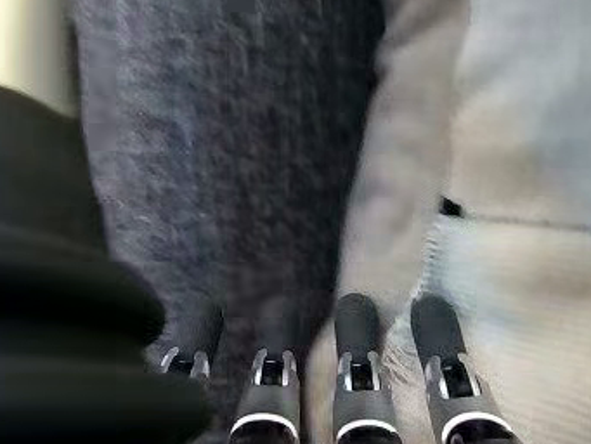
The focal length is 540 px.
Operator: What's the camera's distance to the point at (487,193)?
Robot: 12.6 cm
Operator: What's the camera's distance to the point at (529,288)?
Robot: 12.1 cm
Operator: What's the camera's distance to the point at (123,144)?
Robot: 19.0 cm
